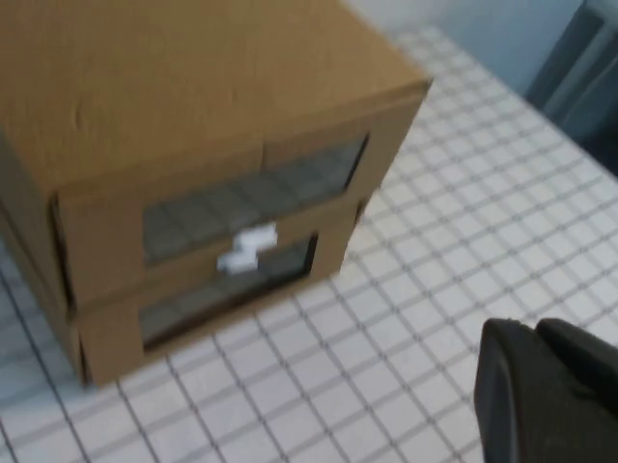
| camera-to-spot at pixel (377, 276) distance | 65 cm |
| camera-to-spot at pixel (502, 258) distance | 70 cm |
| camera-to-spot at pixel (287, 387) distance | 55 cm |
